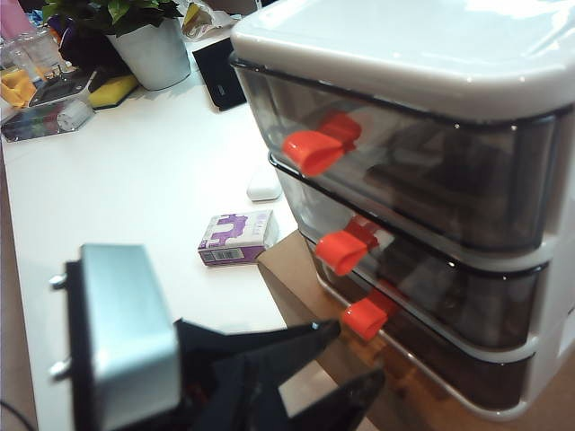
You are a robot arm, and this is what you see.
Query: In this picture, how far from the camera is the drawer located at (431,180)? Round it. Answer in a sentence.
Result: In camera coordinates, the drawer located at (431,180) has a depth of 12 centimetres.
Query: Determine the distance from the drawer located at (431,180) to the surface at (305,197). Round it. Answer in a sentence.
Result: The distance separating the drawer located at (431,180) and the surface at (305,197) is roughly 8 centimetres.
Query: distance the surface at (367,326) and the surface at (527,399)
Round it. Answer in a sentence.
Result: A string stretched from the surface at (367,326) to the surface at (527,399) would measure 7 centimetres.
